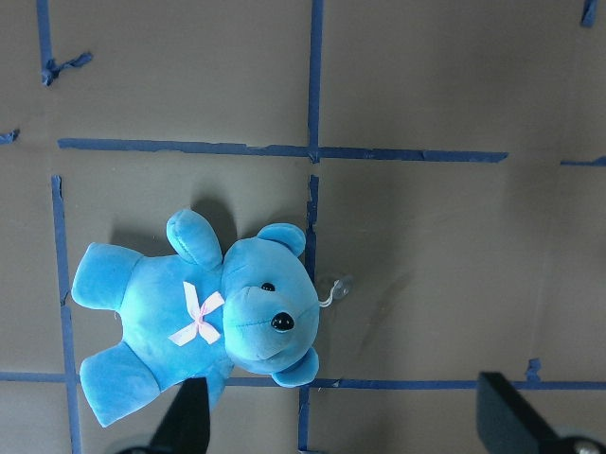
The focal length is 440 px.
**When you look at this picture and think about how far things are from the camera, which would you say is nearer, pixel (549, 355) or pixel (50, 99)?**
pixel (50, 99)

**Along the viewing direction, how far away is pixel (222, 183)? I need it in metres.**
0.415 meters

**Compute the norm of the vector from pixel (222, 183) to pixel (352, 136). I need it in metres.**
0.130 meters

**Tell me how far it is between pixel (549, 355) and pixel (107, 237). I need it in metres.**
0.465 meters

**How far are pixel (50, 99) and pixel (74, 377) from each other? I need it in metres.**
0.277 meters

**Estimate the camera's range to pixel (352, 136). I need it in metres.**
0.409 meters

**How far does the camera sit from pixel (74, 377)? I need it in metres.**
0.452 meters

